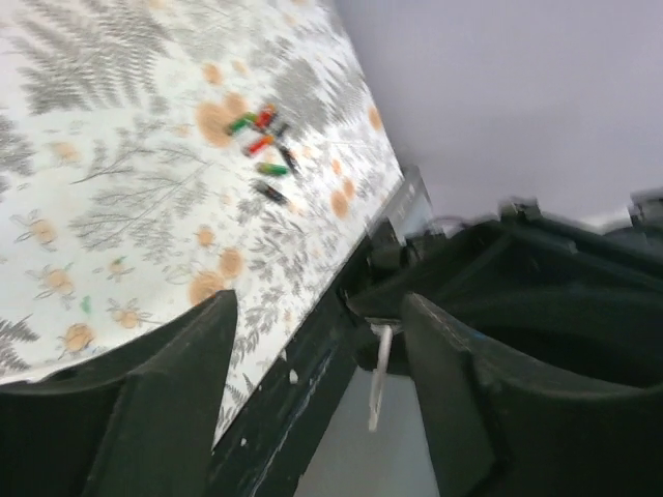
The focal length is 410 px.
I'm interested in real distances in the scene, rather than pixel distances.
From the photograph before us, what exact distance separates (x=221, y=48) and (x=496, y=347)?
445 millimetres

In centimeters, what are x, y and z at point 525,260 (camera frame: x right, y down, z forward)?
(8.8, 0.4, 17.6)

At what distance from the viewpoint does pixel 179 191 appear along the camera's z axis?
0.369 meters

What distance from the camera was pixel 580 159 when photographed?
670 millimetres

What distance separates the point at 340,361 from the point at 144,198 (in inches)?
12.47

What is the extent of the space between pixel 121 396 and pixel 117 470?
0.013 metres

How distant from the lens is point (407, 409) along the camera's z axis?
2.156 feet

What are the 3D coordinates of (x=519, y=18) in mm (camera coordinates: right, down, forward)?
(291, -347, 595)

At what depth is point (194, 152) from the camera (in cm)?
38.8

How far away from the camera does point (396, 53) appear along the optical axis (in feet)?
2.291

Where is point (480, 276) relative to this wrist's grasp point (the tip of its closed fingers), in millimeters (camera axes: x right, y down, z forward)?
(70, -7, 29)

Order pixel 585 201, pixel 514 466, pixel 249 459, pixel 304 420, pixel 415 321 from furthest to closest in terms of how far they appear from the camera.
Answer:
pixel 585 201
pixel 304 420
pixel 249 459
pixel 415 321
pixel 514 466

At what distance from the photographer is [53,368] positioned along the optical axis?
0.885 ft

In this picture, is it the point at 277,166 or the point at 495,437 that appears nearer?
the point at 495,437

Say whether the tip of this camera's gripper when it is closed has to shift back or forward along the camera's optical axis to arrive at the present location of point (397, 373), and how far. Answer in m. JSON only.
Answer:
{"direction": "forward", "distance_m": 0.038}

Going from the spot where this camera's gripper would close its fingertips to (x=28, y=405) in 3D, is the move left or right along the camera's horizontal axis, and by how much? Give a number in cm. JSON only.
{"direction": "left", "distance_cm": 3.3}

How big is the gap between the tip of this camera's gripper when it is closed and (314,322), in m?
0.356

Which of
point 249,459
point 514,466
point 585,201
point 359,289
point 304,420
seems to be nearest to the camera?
point 514,466

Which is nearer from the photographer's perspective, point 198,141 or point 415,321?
point 415,321

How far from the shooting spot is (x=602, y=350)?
0.522 ft

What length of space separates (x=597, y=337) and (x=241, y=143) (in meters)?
0.380

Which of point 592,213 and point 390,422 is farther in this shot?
point 592,213

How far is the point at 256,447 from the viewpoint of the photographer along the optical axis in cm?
40.1

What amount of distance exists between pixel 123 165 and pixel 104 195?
0.032 m

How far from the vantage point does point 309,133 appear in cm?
54.3

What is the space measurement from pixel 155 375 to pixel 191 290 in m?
0.296

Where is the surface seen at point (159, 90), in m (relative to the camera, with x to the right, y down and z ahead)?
(-0.149, -0.146, 0.365)
